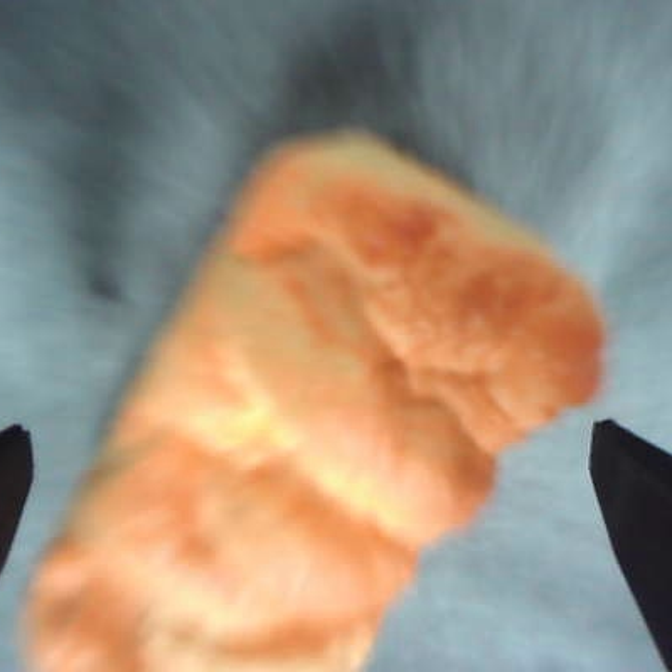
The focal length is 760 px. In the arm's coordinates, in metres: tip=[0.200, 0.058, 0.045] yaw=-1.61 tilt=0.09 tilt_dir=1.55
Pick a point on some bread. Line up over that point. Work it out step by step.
Bread: at (373, 334)
Going straight down, the gripper lands at: (316, 447)
Error right in the picture ≈ 0.008 m
Error up in the picture ≈ 0.023 m
Picture right, in the arm's axes = (cos(yaw), sin(yaw)) = (cos(-1.61), sin(-1.61)) = (-0.039, -0.999)
Picture up, in the arm's axes = (-sin(yaw), cos(yaw)) = (0.999, -0.039)
Move = error right * picture right + error up * picture up = 0.008 * (-0.039, -0.999) + 0.023 * (0.999, -0.039) = (0.023, -0.009) m
Target = tip + move = (0.200, 0.058) + (0.023, -0.009) = (0.223, 0.049) m
Distance to move = sqrt(0.023^2 + (-0.009)^2) = 0.025 m
Already lined up (within 0.02 m)? 0.025 >= 0.02, so no
